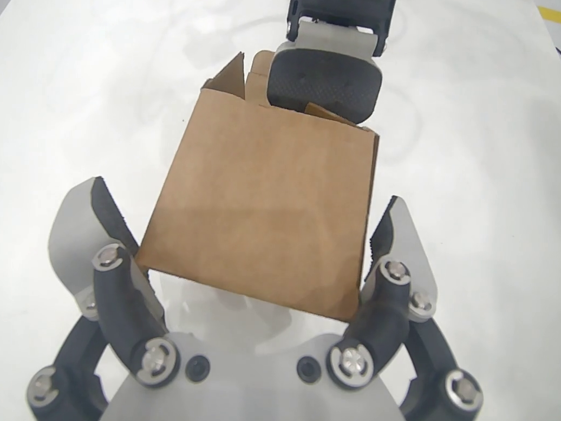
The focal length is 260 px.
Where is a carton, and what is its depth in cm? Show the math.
Pixel: (272, 166)
Edge pixels: (176, 152), (368, 205)
Size in the image = √((368 − 176)² + (205 − 152)²) = 199 px
Physical size ≈ 8.0 cm
Depth = focal length × physical size / size in the image = 260 × 8.0 / 199 = 10.5 cm
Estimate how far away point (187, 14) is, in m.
0.240
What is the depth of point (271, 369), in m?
0.056
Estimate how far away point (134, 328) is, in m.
0.065
